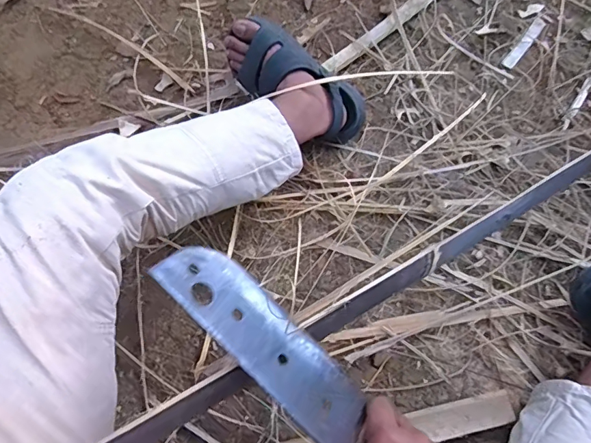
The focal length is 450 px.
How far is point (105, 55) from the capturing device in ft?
2.843

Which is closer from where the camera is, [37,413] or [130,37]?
[37,413]

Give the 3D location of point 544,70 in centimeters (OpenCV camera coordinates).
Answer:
(46.0, -27.8, 83.5)

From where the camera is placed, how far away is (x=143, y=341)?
2.148ft

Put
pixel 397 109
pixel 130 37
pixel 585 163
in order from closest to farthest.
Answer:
pixel 585 163 < pixel 397 109 < pixel 130 37

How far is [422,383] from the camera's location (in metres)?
0.630

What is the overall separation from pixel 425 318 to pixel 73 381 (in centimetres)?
46.0

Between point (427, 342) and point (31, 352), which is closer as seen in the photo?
point (31, 352)

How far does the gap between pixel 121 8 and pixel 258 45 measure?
15.40 inches

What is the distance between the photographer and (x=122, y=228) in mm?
479

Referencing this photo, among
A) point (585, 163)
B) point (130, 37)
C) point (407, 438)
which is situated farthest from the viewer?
point (130, 37)

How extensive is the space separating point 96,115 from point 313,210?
438 mm

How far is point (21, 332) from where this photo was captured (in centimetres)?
39.7

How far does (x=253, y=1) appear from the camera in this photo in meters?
0.911

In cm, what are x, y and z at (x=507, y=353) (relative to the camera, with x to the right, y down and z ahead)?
(30.3, 18.9, 64.8)

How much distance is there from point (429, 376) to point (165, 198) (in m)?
0.431

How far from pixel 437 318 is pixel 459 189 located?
0.215 m

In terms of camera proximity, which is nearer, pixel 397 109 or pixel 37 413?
pixel 37 413

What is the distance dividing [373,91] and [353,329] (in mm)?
432

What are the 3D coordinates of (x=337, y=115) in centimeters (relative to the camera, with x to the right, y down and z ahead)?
(6.7, -16.9, 71.8)

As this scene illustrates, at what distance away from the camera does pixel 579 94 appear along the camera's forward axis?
2.651 ft

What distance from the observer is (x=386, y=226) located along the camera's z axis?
720 millimetres

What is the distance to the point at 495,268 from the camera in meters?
0.685
